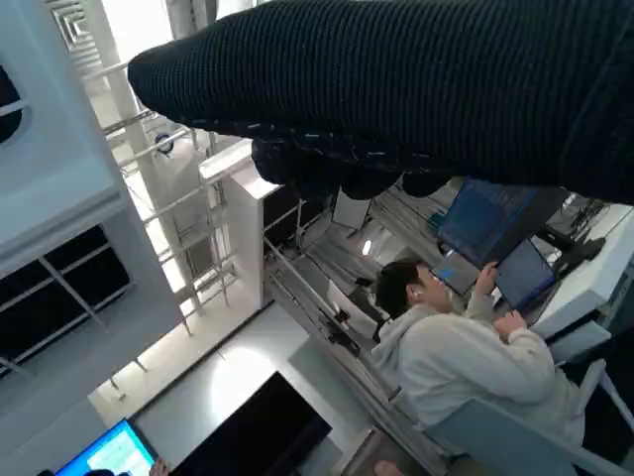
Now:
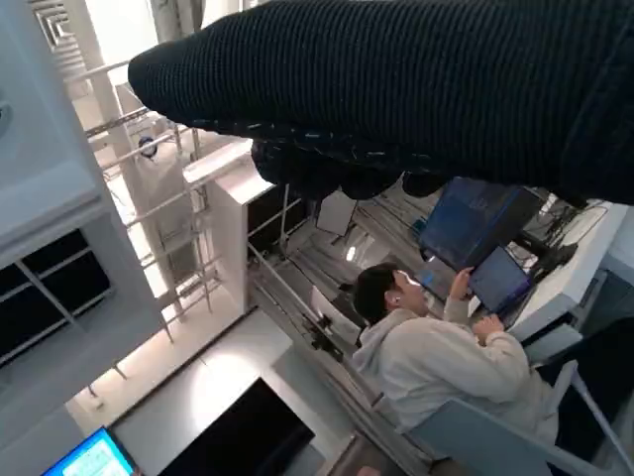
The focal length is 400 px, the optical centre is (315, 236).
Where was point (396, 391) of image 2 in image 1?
[416, 388]
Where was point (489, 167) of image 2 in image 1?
on the gripper
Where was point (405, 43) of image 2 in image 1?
on the gripper
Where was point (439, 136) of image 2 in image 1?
on the gripper
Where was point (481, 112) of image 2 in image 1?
on the gripper
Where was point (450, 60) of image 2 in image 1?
on the gripper
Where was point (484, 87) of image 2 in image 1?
on the gripper
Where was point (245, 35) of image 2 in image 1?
on the gripper
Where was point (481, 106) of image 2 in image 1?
on the gripper
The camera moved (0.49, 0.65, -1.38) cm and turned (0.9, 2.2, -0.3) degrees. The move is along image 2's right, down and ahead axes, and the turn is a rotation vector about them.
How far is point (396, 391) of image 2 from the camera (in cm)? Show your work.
Same point in image 1: (416, 388)
Lens distortion: small
Without the rotation = (416, 388) rotated by (-0.9, -2.2, 0.3) degrees = (400, 394)
Shift in x = 400 - 396 = 4 px, too small to triangulate
Depth by eye ≈ 111.4 cm
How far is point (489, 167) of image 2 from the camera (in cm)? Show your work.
Same point in image 1: it moves with the camera, so can't triangulate
Depth by eye ≈ 6.3 cm
